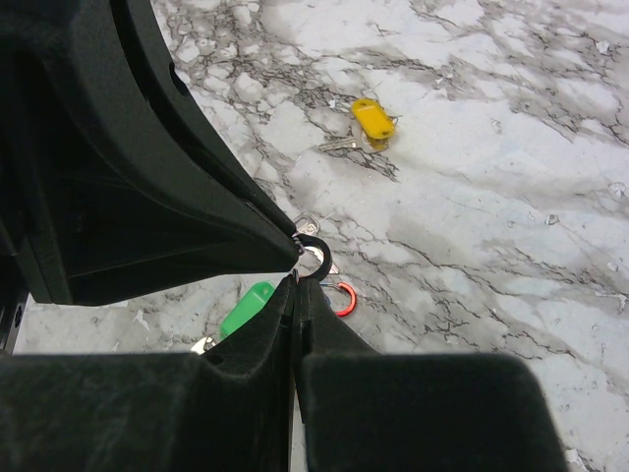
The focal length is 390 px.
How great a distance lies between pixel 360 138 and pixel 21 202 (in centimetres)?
25.2

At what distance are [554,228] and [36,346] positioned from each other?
0.375 metres

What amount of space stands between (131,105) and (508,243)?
0.233 meters

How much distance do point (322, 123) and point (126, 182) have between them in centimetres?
24.5

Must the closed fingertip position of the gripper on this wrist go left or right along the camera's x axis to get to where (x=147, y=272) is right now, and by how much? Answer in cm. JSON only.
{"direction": "left", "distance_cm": 5.1}

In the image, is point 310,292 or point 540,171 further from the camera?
point 540,171

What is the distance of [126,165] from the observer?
7.2 centimetres

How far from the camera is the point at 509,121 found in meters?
0.277

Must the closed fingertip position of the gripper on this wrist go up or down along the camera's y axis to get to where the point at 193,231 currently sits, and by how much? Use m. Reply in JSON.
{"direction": "up", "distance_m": 0.020}

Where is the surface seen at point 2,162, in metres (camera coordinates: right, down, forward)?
(-0.054, -0.013, 0.066)

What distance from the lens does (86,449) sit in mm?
29

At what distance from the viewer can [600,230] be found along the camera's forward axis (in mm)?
234

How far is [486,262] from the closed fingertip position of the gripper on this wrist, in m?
0.146

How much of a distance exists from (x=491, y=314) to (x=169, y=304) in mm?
216

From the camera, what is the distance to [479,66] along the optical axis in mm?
302

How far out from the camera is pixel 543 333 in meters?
0.219

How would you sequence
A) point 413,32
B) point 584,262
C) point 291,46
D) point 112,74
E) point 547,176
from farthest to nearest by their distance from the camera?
point 291,46 > point 413,32 > point 547,176 > point 584,262 > point 112,74

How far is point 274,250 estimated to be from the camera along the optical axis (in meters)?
0.140

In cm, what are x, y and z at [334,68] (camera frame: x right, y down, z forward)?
(1.6, -14.7, 33.3)

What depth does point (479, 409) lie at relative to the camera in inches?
1.23

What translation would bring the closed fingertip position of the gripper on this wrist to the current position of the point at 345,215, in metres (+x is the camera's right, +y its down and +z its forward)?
(0.027, -0.034, 0.126)

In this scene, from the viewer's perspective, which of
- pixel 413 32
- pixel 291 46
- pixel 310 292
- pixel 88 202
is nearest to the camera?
pixel 88 202

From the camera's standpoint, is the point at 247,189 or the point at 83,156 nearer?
the point at 83,156

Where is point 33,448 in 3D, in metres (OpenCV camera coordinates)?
(-0.022, 0.016, 0.030)

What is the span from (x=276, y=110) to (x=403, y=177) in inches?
5.00

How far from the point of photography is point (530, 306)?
0.226 m

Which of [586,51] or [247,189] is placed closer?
[247,189]
